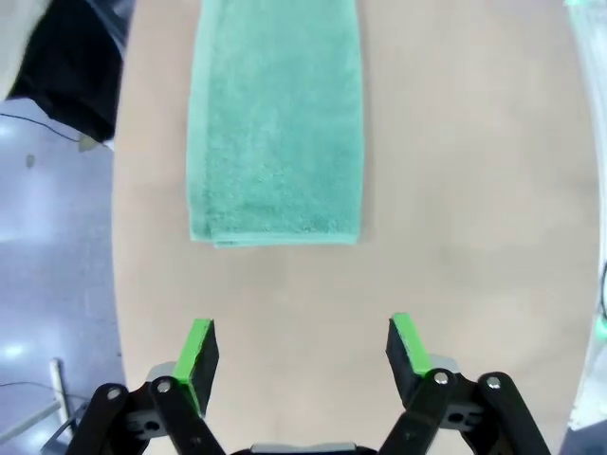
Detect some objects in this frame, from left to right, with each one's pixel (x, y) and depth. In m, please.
1. white metal stand: [59, 405], 1.388 m
2. green towel: [276, 153], 0.342 m

